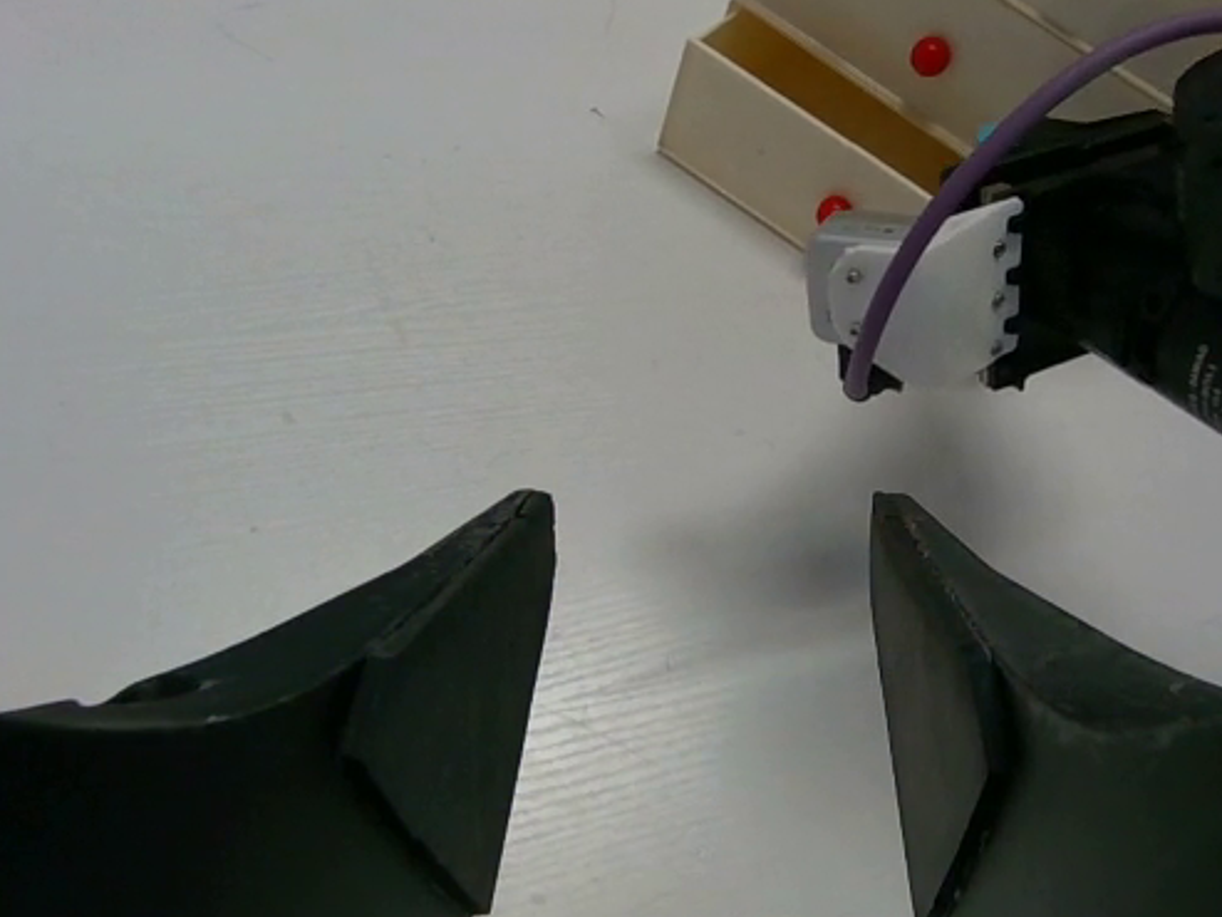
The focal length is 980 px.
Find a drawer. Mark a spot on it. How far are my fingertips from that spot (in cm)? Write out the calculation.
Where the fingertips would meet: pixel (707, 513), depth ≈ 14.9 cm
Drawer: pixel (769, 127), depth ≈ 50.8 cm
Forward = object depth - fingertip depth = 50.8 - 14.9 = 35.9 cm
Right of the fingertips ≈ 2.0 cm
Down from the fingertips ≈ -16.1 cm
Total distance = sqrt(forward^2 + right^2 + down^2) = sqrt(35.9^2 + 2.0^2 + (-16.1)^2) = 39.4 cm
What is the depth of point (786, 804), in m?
0.38
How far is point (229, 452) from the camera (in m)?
0.40
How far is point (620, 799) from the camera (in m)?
0.36
